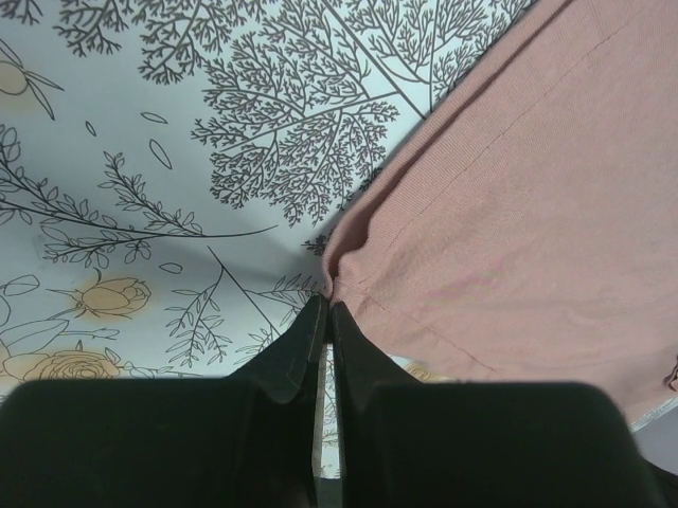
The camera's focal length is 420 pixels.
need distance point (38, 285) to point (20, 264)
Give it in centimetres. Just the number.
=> 0.9
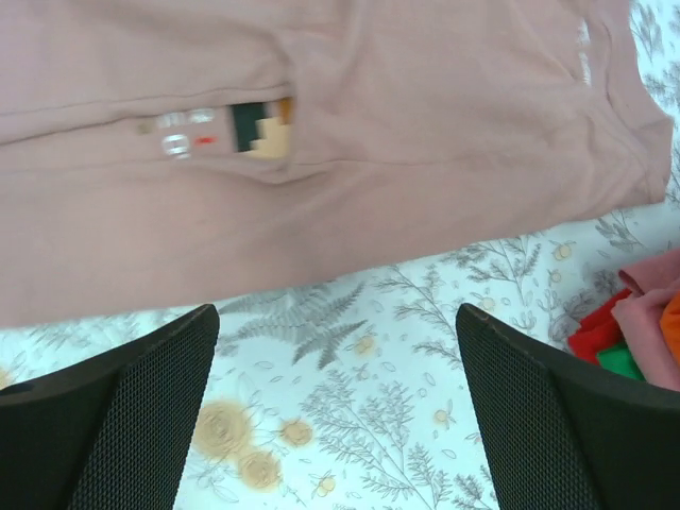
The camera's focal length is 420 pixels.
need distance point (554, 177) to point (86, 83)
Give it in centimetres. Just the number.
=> 34.3
